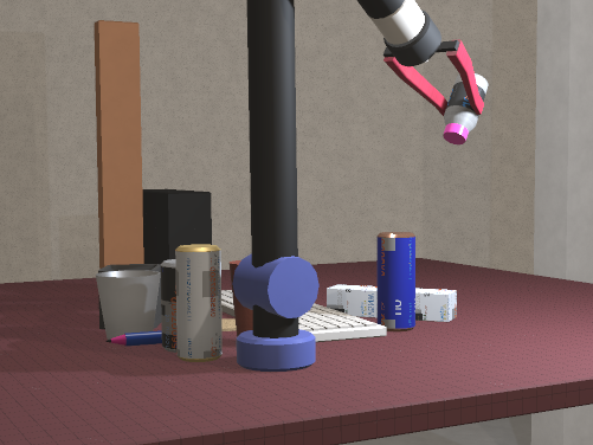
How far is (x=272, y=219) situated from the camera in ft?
3.585

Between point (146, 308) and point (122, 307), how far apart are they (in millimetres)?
31

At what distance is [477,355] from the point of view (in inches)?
46.04

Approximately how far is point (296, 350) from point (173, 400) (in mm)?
179

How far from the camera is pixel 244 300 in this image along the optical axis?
44.32 inches

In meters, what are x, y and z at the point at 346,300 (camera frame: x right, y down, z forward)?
(0.075, 0.117, 1.475)

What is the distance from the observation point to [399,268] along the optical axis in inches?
52.32

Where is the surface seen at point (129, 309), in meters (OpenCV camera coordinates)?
(-0.216, 0.113, 1.275)

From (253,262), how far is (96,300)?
0.639 meters

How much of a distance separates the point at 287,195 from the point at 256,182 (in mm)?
37

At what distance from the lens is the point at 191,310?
3.733 feet

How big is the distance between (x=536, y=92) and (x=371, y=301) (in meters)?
1.609

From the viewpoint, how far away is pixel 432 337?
4.232 ft

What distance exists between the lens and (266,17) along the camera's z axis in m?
1.078

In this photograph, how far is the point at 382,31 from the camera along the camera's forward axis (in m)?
1.140

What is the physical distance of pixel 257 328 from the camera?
43.72 inches

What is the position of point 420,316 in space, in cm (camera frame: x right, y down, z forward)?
(18.1, 13.7, 142.9)

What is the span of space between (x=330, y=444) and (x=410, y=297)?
46.4 cm
